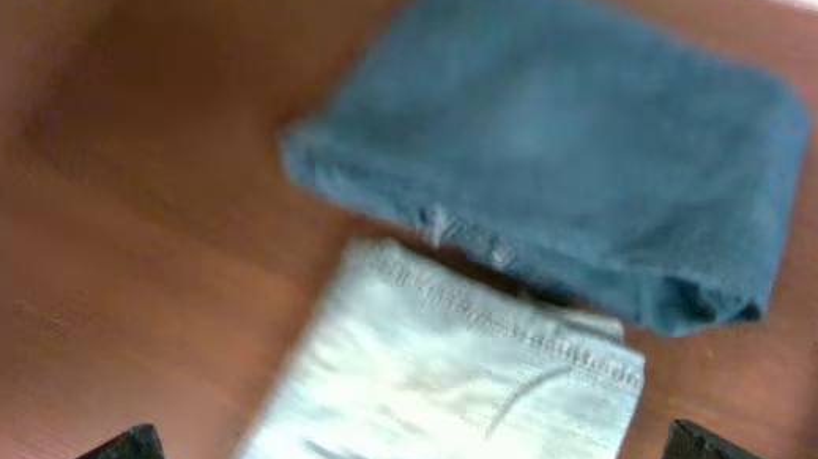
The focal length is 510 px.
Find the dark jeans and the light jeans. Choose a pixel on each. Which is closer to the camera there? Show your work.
Dark jeans: at (558, 142), depth ≈ 36.0 cm
Light jeans: at (448, 410), depth ≈ 31.2 cm
Depths: 31.2 < 36.0
Closer to the camera: light jeans
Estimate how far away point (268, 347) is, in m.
0.364
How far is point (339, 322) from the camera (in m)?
0.330
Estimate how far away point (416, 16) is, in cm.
41.7
